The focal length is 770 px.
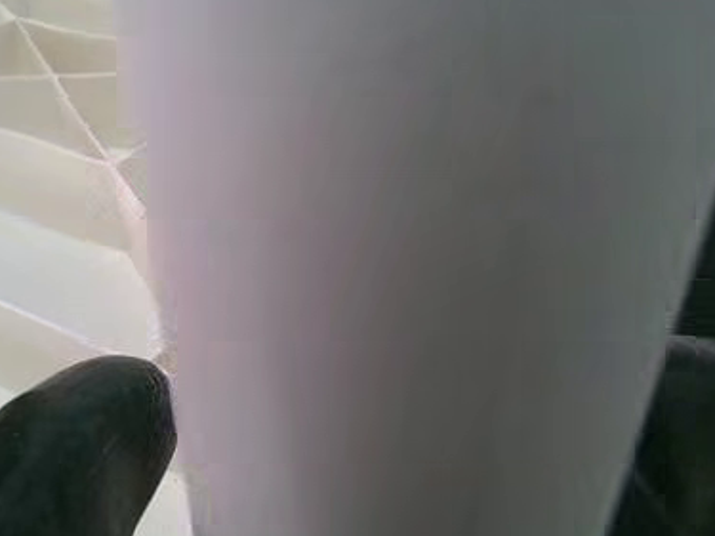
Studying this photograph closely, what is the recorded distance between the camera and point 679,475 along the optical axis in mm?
77

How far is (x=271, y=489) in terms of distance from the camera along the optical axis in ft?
0.197

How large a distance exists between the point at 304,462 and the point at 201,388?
0.010 metres

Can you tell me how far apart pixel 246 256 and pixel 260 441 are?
15 millimetres

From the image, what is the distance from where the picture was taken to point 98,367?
8.7 cm

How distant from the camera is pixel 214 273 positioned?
0.055 m

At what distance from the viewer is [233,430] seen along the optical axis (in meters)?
0.060

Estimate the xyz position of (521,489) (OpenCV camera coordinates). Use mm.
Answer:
(13, 17, 61)

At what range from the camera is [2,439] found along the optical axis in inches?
2.67

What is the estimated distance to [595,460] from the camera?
6.4 centimetres

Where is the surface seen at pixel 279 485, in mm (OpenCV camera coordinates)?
(-6, 17, 59)

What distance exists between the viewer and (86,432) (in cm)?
7.3

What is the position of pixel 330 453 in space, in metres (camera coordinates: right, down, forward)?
(-0.002, 0.014, 0.057)

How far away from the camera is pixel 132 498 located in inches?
3.09

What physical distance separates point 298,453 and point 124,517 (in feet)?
0.094
